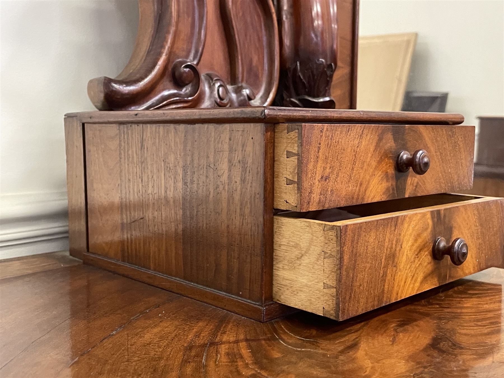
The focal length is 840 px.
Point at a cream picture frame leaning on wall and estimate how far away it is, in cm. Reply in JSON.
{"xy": [384, 70], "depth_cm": 213.4}
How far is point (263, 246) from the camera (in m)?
1.04
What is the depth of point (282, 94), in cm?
146.0
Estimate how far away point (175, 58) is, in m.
1.29
